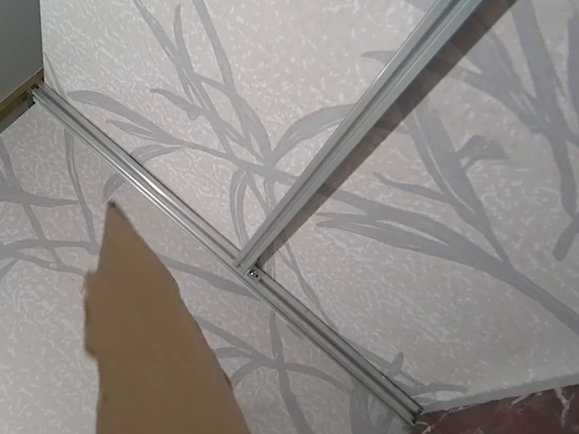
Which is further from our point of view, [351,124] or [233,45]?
[233,45]

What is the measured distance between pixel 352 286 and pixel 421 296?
11.3cm

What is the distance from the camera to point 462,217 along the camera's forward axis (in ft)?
2.32

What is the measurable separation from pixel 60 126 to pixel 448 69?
75.9 cm

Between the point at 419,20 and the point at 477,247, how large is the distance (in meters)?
0.30

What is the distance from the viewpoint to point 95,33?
32.36 inches

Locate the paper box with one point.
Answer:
(156, 391)

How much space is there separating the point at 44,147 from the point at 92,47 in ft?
0.81

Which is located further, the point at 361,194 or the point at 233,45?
the point at 361,194

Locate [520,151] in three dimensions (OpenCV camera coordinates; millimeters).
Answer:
(222, -63, 611)

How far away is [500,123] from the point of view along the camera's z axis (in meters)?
0.60

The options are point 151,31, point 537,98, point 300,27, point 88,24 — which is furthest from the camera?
point 88,24

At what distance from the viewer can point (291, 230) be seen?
89.7cm

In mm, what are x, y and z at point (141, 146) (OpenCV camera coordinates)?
(-290, -129, 967)

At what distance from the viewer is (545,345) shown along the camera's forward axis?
0.77 metres

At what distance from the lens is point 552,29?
522 mm

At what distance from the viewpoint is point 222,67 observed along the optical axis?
73.4 centimetres

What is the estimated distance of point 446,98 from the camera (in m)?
0.61
